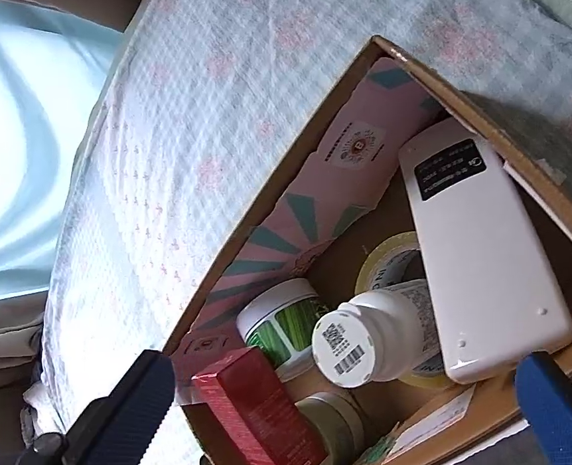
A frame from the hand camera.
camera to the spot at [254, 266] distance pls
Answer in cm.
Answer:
About 28.7 centimetres from the camera.
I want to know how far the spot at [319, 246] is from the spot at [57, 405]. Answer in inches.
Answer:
It's about 48.8 inches.
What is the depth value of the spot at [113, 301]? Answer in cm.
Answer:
The spot at [113, 301] sits about 66.2 centimetres away.
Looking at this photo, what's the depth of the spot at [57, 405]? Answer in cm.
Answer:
109.6 centimetres.
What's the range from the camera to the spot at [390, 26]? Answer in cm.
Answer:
It's roughly 27.8 centimetres from the lens.
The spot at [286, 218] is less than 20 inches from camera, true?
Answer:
yes
